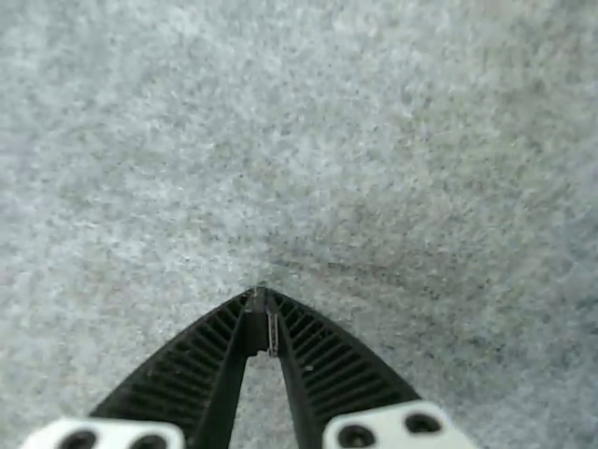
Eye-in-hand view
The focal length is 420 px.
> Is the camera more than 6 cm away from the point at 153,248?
yes
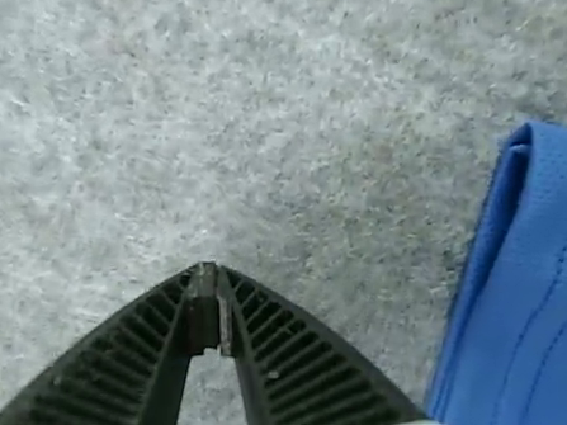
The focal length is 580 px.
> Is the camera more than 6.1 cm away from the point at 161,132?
yes
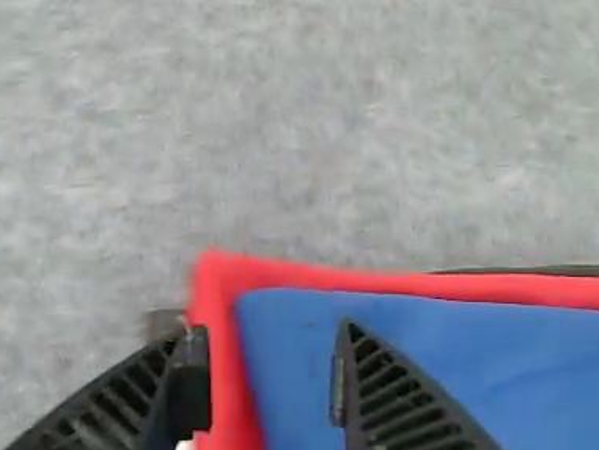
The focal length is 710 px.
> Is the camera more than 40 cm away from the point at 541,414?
no
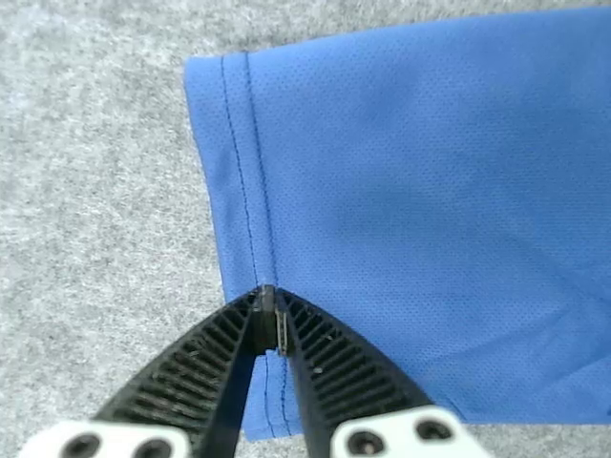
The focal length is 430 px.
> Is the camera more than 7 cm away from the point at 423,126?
yes
